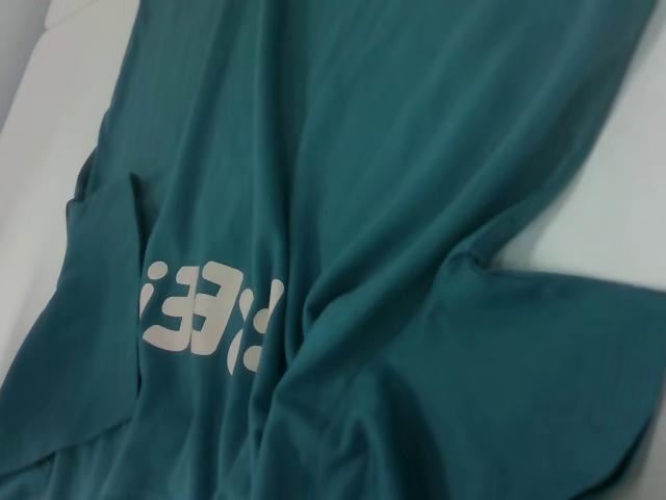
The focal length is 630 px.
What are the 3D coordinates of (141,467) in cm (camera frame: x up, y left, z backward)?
(-11.9, 11.1, -35.6)

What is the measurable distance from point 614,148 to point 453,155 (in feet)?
0.217

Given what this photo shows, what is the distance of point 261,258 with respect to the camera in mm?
332

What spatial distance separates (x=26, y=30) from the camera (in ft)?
2.994

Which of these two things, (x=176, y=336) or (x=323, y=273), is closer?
(x=323, y=273)

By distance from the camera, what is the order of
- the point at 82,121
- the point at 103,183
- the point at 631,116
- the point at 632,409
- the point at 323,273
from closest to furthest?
the point at 632,409
the point at 631,116
the point at 323,273
the point at 103,183
the point at 82,121

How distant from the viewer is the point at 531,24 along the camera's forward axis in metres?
0.275

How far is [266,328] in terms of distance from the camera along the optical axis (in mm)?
301

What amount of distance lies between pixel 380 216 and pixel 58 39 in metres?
0.679

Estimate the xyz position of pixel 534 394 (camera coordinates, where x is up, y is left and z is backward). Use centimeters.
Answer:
(-4.9, -6.7, -22.0)

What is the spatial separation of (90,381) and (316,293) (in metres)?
0.220

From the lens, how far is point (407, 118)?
1.004ft

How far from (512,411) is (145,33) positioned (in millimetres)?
492

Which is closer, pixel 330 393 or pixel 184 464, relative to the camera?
pixel 330 393

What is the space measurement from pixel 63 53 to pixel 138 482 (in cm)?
58.9

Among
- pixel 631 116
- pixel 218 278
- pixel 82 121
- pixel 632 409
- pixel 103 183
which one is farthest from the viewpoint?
pixel 82 121

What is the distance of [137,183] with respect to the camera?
1.595 ft

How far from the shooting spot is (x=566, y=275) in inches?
8.96

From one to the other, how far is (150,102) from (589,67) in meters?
0.375

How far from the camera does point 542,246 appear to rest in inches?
9.44

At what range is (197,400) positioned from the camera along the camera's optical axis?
0.344 metres

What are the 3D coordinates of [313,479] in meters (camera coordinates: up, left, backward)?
(-0.091, 0.010, -0.255)

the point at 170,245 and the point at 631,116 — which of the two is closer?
the point at 631,116
